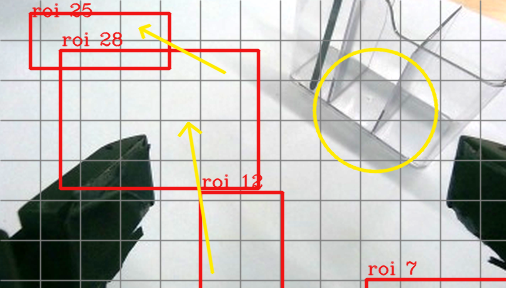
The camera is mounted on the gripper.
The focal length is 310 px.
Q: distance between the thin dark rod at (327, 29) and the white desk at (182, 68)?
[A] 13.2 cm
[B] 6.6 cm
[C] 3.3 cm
[A] 13.2 cm
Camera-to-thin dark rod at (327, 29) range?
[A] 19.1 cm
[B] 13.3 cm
[A] 19.1 cm
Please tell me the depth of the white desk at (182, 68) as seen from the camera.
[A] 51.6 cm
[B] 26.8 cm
[B] 26.8 cm
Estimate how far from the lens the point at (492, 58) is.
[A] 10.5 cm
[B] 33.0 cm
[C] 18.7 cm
[C] 18.7 cm
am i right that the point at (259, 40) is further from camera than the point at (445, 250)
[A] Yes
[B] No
[A] Yes
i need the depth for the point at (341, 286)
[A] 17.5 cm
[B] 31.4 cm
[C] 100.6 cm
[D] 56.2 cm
[A] 17.5 cm
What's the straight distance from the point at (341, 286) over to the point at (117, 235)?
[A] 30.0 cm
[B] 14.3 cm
[B] 14.3 cm
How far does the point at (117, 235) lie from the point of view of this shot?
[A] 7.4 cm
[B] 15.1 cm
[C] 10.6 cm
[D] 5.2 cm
[A] 7.4 cm
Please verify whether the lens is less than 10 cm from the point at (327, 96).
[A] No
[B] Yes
[A] No
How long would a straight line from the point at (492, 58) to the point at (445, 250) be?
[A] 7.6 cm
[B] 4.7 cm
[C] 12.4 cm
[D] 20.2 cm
[C] 12.4 cm
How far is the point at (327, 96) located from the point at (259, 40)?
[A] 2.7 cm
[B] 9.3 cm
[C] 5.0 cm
[B] 9.3 cm
